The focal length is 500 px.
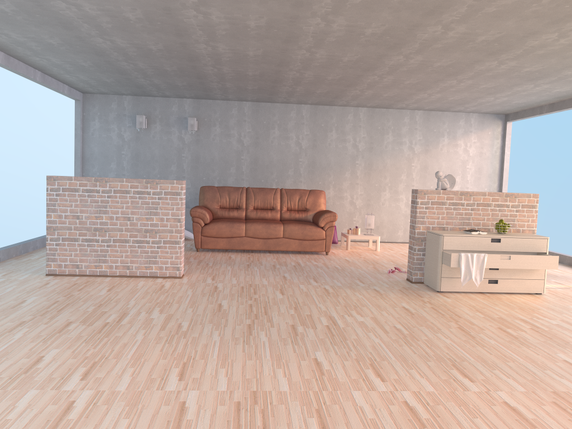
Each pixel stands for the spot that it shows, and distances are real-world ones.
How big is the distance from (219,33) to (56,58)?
2.56m

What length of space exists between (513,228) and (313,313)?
2842 millimetres

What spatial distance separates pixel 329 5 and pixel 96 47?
289 centimetres

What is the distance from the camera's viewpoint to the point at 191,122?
8.64m

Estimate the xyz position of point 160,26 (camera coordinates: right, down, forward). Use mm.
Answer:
(-1153, -1729, 4556)

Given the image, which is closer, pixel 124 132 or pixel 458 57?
pixel 458 57

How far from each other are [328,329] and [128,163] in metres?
6.20

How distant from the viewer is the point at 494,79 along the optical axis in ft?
20.6

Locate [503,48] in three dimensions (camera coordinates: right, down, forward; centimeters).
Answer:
(212, -162, 484)

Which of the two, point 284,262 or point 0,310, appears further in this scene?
point 284,262

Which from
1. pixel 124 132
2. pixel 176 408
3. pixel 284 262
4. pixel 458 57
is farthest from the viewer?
pixel 124 132

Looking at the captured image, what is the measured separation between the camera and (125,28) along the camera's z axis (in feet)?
15.2

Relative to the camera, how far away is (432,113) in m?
9.15

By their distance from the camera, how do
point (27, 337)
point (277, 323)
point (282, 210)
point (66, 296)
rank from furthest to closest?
point (282, 210) → point (66, 296) → point (277, 323) → point (27, 337)

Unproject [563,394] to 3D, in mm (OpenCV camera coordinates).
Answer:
(1516, 983, 2702)

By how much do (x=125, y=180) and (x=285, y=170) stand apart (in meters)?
4.16

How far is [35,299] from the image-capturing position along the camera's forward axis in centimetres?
426

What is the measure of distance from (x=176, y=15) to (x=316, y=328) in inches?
112

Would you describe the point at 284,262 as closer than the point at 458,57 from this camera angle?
No

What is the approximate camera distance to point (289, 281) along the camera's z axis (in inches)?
214

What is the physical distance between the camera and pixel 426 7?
12.5 ft

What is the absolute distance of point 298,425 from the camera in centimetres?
225

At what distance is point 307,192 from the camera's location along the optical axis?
812 cm
